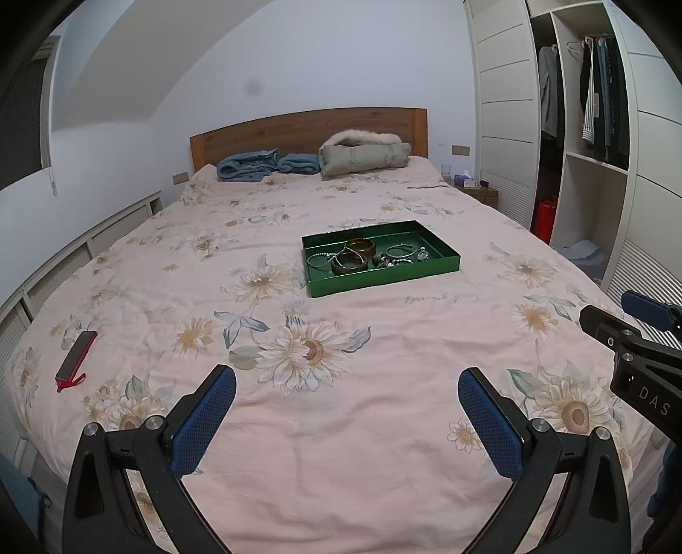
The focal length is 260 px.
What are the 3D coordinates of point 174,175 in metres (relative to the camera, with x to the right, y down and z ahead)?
(-1.480, -0.988, 1.751)

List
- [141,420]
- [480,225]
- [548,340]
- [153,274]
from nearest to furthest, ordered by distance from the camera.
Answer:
[141,420] < [548,340] < [153,274] < [480,225]

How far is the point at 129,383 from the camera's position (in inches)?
11.10

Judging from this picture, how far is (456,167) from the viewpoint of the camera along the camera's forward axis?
1860mm

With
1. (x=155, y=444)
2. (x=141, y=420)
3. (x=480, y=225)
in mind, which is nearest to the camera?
(x=155, y=444)

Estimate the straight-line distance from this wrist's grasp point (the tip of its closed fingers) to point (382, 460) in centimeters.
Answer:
15.8

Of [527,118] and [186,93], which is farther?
[186,93]

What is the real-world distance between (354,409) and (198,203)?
1.509 metres

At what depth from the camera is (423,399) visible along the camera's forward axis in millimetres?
269

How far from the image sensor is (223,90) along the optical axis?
1.417 metres

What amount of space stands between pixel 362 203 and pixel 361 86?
1.296 meters

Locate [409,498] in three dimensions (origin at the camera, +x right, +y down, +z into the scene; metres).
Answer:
(0.057, 0.187, 0.176)

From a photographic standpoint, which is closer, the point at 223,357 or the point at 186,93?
the point at 223,357

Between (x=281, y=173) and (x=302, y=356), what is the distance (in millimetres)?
1469

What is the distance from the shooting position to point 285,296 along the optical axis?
1.491ft

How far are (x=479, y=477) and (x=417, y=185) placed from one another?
1.301m

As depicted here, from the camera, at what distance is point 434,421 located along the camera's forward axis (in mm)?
243

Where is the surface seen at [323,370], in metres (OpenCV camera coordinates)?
(-0.028, 0.098, 0.312)

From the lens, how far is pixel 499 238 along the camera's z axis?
626 millimetres

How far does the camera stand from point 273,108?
1.552 metres

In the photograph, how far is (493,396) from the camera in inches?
3.14

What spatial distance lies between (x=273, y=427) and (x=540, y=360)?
35.2 centimetres

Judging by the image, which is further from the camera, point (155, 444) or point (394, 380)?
point (394, 380)

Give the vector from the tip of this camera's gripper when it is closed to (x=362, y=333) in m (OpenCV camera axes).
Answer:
(0.022, 0.026, 0.239)

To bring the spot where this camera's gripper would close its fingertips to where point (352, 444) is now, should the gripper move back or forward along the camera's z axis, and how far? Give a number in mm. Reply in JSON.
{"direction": "forward", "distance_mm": 101}

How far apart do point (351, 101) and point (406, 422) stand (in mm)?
2010

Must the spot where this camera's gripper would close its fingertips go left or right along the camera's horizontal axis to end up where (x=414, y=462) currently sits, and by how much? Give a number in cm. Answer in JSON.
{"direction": "right", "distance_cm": 6.5}
